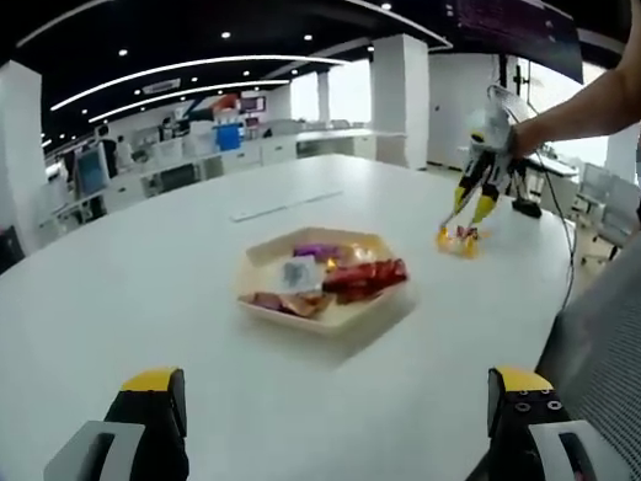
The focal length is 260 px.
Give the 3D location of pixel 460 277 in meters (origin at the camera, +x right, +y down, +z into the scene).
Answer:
(0.199, 0.050, 0.329)

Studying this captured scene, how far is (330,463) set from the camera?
0.136 metres

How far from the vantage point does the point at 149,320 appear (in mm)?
282

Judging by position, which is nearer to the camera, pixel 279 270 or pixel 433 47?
pixel 279 270

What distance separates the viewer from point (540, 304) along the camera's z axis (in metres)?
0.255

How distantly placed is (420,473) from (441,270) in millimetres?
284

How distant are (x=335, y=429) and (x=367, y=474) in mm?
46

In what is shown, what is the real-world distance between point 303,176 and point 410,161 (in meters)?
3.931

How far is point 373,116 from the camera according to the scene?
445.1 centimetres

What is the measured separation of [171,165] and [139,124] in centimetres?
475.2

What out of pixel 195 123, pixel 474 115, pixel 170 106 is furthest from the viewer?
pixel 170 106

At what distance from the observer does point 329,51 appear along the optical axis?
4.623 metres

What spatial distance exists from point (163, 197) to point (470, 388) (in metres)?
1.095

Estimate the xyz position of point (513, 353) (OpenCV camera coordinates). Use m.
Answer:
(0.203, 0.116, 0.199)

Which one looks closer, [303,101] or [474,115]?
[474,115]

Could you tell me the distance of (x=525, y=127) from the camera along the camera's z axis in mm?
303

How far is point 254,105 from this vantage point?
477.6cm

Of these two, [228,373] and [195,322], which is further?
[195,322]

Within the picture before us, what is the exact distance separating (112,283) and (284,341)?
370mm

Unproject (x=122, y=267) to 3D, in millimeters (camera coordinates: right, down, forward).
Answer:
(-405, 45, 414)

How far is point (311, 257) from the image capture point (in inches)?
14.20

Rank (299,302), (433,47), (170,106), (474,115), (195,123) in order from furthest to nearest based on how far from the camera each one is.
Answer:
(170,106), (433,47), (195,123), (474,115), (299,302)

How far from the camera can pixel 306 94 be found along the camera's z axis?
564.9cm
